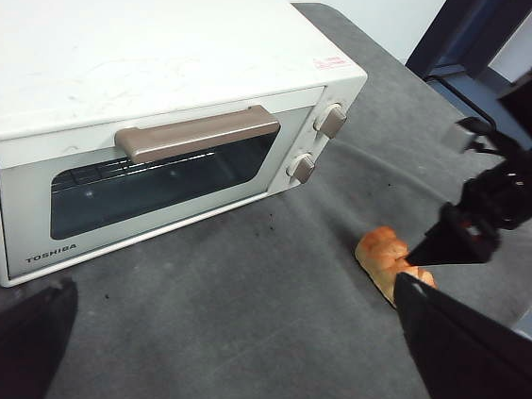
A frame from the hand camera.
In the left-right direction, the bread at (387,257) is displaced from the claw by 17.2cm to the right.
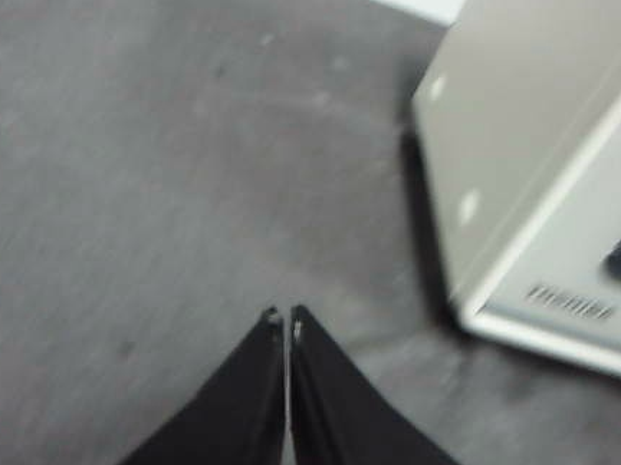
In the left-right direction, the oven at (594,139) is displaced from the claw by 11.0cm to the right.
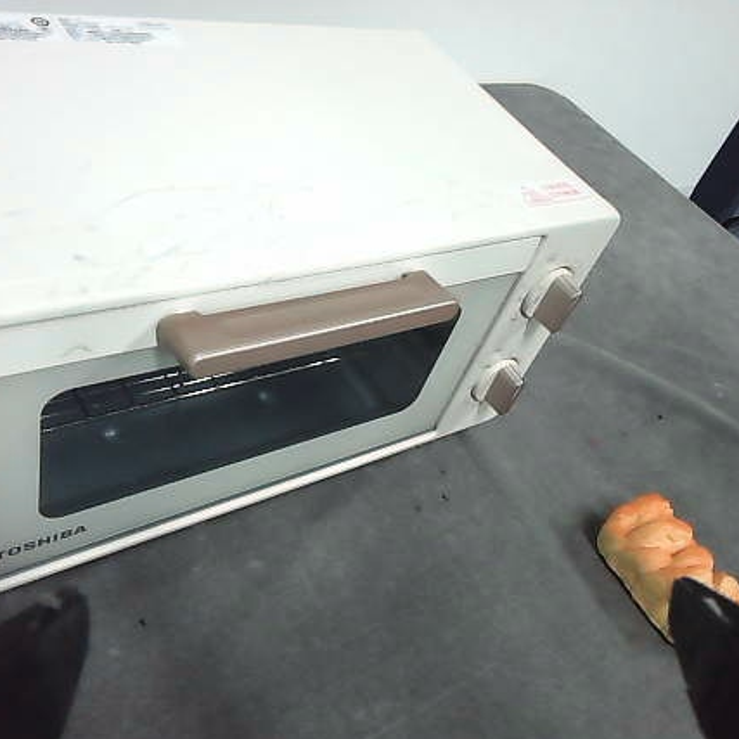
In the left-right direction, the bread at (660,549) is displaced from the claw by 17.7cm to the right.
